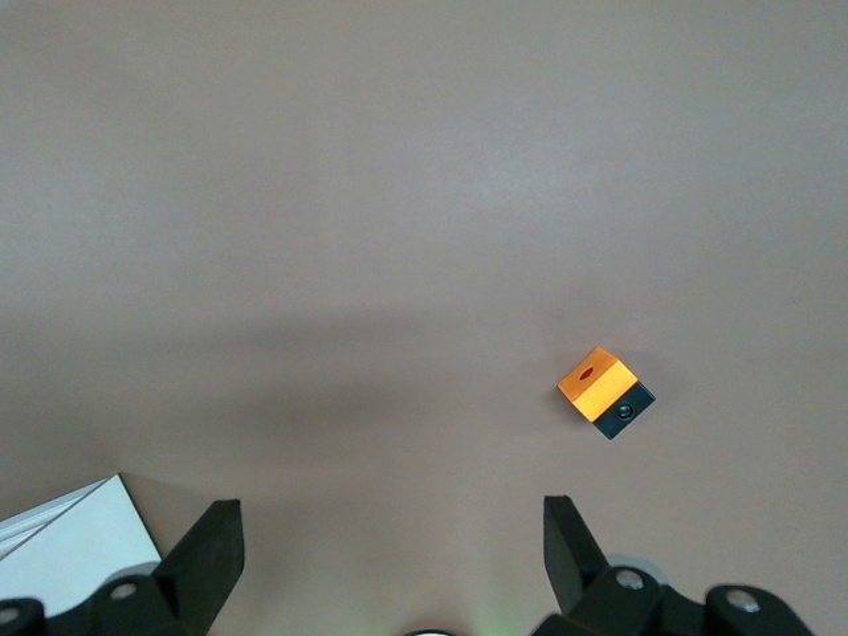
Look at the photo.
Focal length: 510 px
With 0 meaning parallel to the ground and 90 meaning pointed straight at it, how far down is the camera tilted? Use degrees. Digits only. 80
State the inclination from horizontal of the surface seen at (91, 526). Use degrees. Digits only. 88
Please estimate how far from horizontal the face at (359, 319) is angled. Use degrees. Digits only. 0
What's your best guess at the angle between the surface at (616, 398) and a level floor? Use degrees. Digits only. 2
